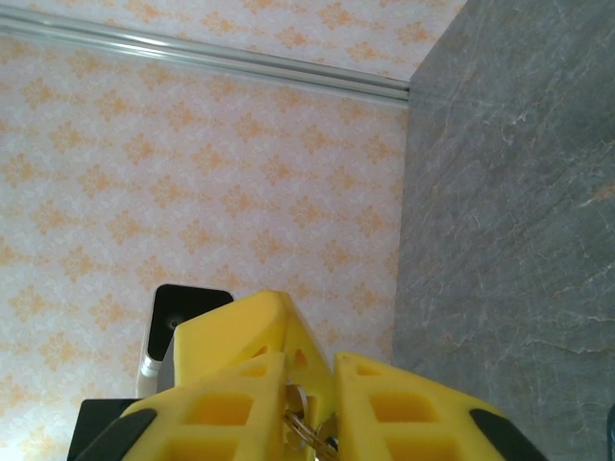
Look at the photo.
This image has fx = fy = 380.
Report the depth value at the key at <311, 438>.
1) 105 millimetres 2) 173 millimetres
1)
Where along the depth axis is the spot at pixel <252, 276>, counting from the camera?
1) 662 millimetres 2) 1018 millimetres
1)
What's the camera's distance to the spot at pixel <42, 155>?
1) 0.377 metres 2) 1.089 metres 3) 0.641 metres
3)
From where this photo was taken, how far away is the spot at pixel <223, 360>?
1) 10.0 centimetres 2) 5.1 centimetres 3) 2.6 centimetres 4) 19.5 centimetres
1)
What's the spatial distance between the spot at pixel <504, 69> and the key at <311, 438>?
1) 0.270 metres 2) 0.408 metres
2)
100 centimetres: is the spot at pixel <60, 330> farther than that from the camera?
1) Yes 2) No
2)
